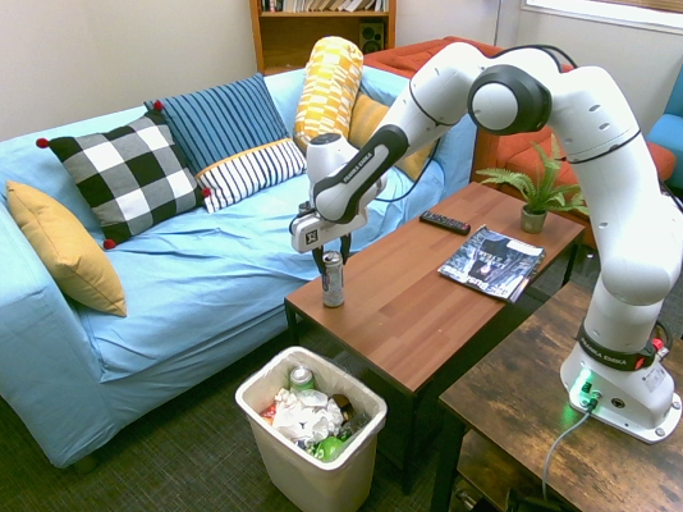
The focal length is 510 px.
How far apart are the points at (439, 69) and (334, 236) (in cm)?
49.8
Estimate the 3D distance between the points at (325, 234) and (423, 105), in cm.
43.1
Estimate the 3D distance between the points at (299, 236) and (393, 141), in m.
0.353
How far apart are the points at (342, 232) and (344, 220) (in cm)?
20.9
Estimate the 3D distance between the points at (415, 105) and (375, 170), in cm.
13.5
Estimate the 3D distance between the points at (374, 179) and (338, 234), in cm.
30.0
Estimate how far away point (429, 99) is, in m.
0.841
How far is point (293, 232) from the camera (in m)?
1.120
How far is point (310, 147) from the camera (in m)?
1.050
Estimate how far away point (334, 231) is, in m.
1.180
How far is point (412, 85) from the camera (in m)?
0.871
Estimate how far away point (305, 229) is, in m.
1.118
